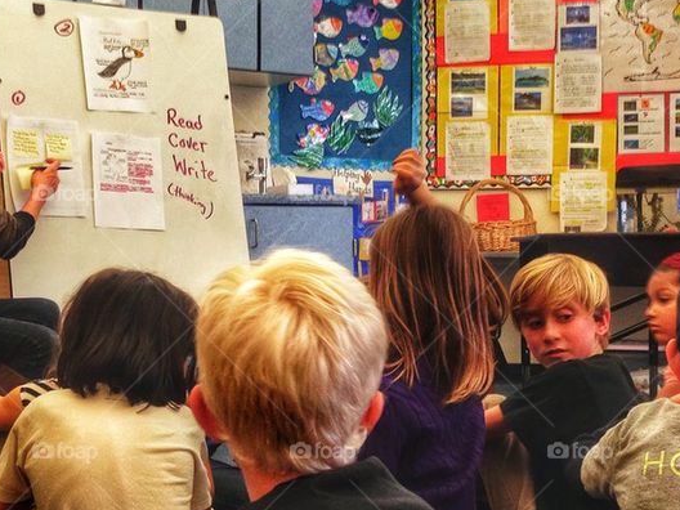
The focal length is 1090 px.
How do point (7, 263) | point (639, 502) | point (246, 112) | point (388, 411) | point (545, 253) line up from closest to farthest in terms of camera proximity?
point (639, 502) → point (388, 411) → point (7, 263) → point (545, 253) → point (246, 112)

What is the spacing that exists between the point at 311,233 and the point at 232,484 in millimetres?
2203

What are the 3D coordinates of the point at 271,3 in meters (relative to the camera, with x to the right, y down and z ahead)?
(-0.29, -1.07, 4.67)

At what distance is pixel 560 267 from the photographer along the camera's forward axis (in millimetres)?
2293

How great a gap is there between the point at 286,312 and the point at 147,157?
221cm

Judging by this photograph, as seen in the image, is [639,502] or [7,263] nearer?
[639,502]

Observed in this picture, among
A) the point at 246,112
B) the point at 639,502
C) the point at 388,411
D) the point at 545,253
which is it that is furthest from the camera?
the point at 246,112

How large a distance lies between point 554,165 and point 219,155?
259 centimetres

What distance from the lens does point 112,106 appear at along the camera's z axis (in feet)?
10.1

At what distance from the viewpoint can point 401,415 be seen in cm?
188

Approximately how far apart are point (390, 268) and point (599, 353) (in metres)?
0.56

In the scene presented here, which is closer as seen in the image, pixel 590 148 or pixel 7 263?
pixel 7 263

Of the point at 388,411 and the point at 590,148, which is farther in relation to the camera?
the point at 590,148

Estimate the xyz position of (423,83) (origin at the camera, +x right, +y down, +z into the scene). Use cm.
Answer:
(41, -85, 546)

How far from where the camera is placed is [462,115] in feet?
18.0

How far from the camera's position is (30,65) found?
295cm

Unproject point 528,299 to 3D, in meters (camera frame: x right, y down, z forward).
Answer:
(0.39, 0.09, 2.30)

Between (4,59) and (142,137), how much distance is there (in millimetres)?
428

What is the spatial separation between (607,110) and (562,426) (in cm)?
358

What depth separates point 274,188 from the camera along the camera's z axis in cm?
449

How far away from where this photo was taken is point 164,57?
3.20 meters

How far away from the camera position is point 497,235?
4.94m

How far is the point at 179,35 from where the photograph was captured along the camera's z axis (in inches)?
128
